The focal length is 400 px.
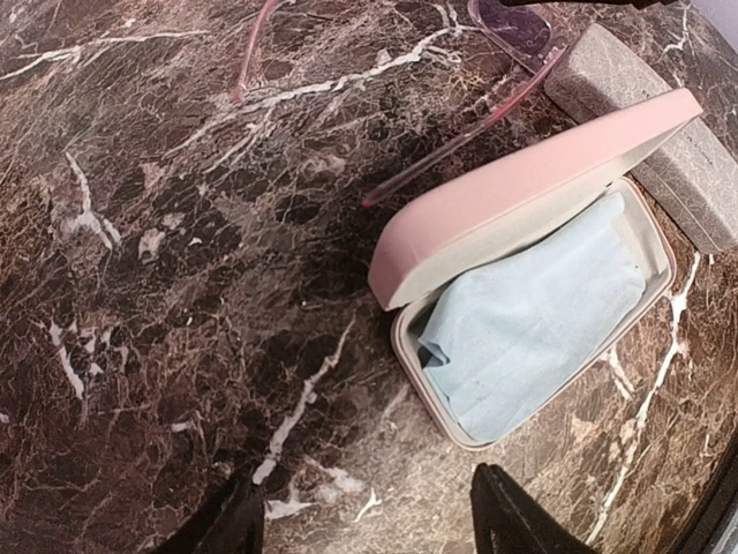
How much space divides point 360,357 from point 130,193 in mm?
134

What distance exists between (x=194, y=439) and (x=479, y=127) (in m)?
0.20

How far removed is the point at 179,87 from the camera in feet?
0.60

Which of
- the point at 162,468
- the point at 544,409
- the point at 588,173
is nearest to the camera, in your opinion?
the point at 588,173

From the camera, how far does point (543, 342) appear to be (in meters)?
0.17

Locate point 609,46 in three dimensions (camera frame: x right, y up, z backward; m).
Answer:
(0.153, 0.141, -0.179)

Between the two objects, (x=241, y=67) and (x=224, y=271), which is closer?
(x=224, y=271)

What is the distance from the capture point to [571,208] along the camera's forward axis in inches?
6.44

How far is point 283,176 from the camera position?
176 mm

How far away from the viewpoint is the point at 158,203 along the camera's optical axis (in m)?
0.17

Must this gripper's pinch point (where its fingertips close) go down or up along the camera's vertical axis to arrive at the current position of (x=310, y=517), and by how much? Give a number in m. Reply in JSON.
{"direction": "down", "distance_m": 0.047}

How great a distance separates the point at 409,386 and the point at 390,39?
0.19 metres

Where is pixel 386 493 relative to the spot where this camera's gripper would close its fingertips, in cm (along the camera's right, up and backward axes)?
(0.9, -3.7, -5.9)

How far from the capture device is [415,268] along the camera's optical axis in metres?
0.10

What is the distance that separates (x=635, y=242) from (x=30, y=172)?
0.34 m

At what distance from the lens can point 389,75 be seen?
0.638ft

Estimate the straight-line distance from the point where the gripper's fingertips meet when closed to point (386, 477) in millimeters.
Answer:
69

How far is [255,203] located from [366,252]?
0.05 meters

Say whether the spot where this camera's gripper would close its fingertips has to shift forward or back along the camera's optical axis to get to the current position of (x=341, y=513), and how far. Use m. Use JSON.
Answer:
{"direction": "forward", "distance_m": 0.056}

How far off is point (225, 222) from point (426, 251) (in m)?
0.11

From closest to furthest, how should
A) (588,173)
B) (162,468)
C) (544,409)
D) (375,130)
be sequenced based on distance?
(588,173)
(162,468)
(544,409)
(375,130)

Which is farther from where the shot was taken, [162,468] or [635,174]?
[635,174]

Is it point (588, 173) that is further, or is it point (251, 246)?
point (251, 246)

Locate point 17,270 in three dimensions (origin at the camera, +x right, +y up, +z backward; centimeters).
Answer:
(-17.8, 0.4, -15.3)

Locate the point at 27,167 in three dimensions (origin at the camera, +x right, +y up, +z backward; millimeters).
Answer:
(-189, 63, -164)

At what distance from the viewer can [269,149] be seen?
7.03 inches

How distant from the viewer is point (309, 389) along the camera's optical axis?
0.519ft
